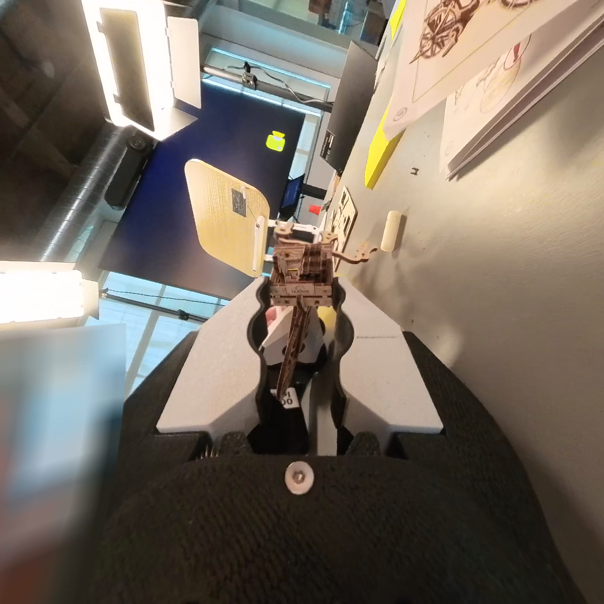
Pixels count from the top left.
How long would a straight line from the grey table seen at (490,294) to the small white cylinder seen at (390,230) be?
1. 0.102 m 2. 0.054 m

1. 0.102 m

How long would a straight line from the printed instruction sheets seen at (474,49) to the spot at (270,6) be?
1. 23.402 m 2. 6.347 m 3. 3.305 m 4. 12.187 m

2. 6.347 m

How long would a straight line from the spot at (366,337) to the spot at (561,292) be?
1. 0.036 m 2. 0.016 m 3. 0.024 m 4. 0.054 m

4. 0.054 m

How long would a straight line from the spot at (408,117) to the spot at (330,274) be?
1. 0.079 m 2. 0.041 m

1. 0.079 m

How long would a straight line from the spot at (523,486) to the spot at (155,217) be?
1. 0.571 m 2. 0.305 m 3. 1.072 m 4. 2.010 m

4. 2.010 m

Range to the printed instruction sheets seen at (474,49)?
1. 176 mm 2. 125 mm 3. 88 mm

3. 88 mm

